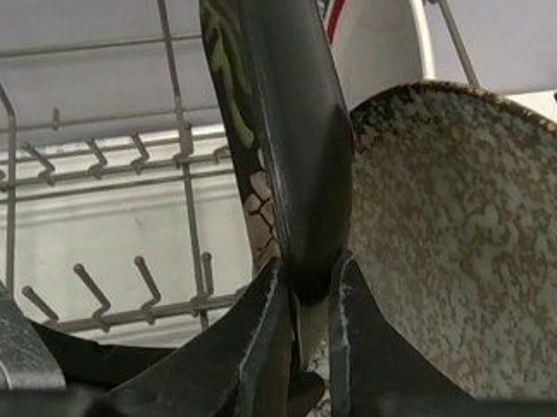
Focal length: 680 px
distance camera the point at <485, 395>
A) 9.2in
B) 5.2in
A) 9.2in
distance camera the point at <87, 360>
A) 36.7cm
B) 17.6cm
B) 17.6cm
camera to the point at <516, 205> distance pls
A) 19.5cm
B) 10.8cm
A) 19.5cm
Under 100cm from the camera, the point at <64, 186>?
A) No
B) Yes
B) Yes
